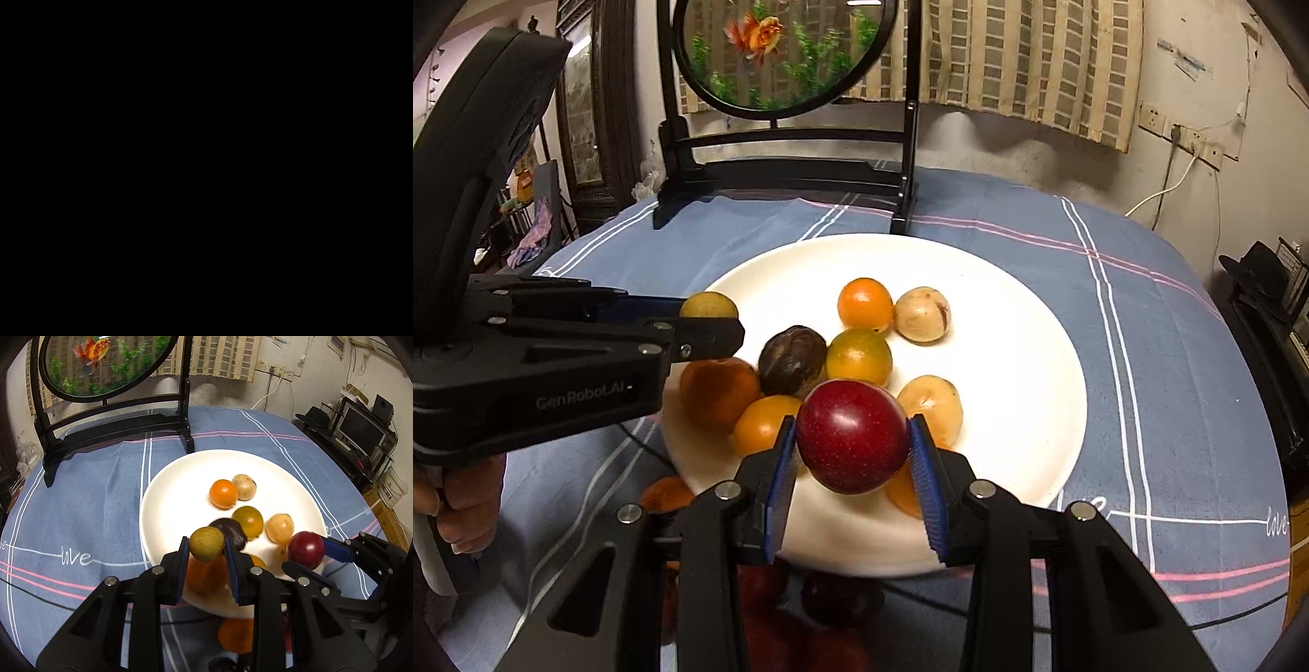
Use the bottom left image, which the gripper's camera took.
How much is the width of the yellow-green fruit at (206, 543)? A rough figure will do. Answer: 1 in
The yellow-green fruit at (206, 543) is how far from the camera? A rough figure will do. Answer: 4 in
